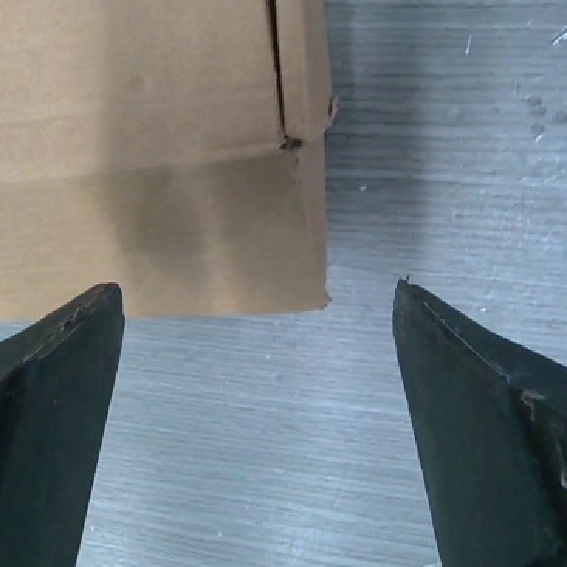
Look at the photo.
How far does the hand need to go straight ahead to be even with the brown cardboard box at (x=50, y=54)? About 3.2 cm.
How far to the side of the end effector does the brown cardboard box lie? Left: 4.4 cm.
